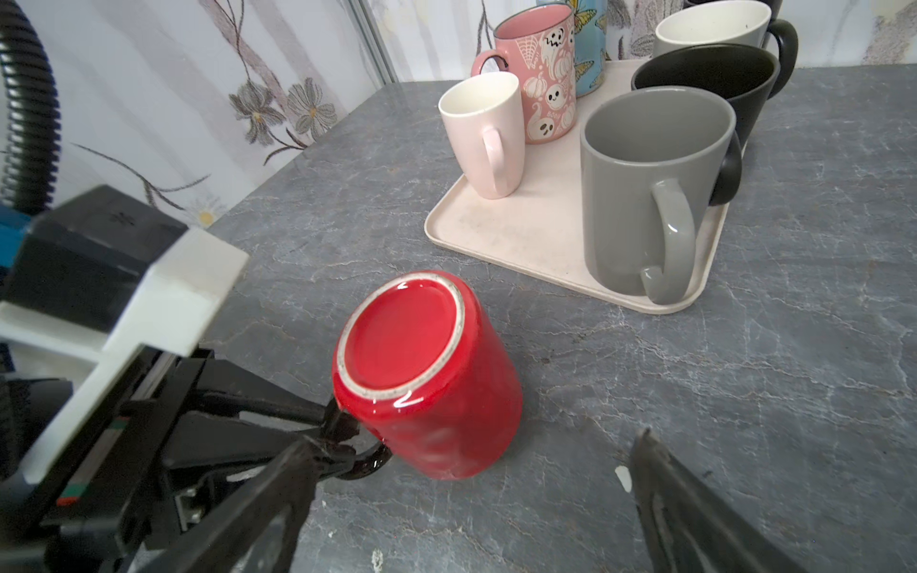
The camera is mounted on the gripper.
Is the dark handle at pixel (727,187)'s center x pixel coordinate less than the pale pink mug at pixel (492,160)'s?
no
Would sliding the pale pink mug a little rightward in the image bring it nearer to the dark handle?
yes
